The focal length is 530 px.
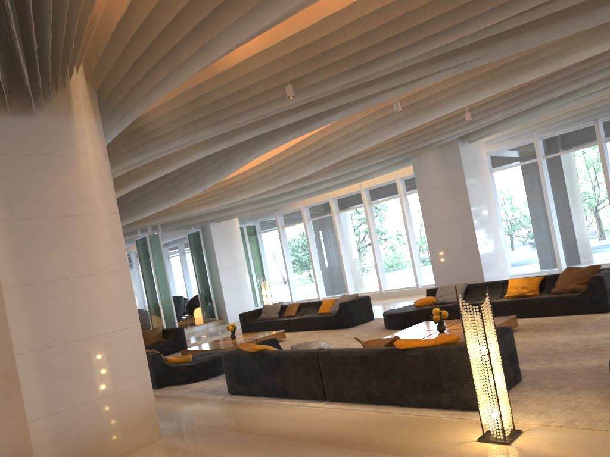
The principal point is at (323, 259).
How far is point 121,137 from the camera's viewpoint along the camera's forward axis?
7599 mm

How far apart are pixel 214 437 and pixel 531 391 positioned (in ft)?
10.4

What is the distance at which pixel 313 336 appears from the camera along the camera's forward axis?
1114cm

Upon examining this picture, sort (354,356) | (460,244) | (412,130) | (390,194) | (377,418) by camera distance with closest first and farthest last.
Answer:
(377,418)
(354,356)
(412,130)
(460,244)
(390,194)

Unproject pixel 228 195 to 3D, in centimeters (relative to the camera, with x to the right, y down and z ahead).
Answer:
(-248, -166, 1381)

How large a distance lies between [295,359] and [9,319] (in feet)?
9.61

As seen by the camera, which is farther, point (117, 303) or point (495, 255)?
point (495, 255)

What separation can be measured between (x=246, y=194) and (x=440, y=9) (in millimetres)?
9168

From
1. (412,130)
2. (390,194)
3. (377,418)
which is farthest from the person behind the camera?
(390,194)

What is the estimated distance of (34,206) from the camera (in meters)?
5.14

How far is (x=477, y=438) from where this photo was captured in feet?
13.2

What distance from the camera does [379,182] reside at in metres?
16.1

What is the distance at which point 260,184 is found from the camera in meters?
13.0

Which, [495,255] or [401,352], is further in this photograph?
[495,255]

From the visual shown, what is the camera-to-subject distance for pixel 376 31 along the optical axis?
5411 millimetres

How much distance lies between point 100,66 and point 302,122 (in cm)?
320

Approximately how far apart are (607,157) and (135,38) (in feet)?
35.5

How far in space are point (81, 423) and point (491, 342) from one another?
13.0 ft

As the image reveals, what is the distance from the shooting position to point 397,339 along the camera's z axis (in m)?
5.44

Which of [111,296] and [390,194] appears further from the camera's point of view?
[390,194]

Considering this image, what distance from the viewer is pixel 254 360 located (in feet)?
21.8

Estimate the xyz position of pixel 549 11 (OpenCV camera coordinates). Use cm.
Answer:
(217, -238, 508)

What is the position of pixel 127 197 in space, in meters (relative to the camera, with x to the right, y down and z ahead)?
(-4.77, -1.49, 12.88)
